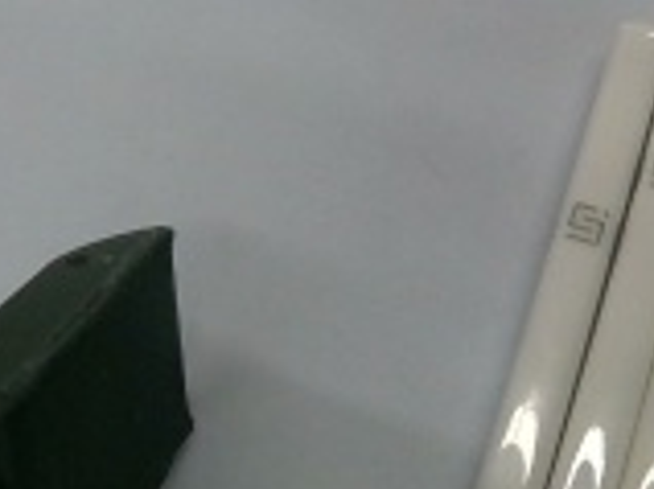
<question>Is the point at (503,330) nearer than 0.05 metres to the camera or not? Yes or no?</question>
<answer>No</answer>
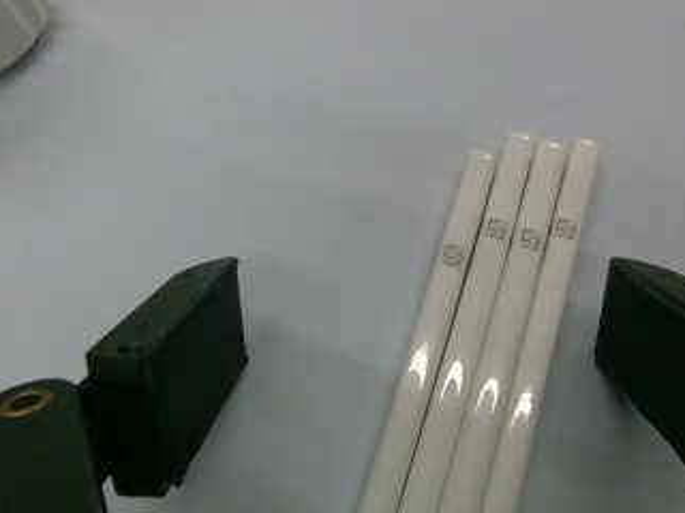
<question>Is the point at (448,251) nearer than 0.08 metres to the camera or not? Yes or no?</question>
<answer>No</answer>
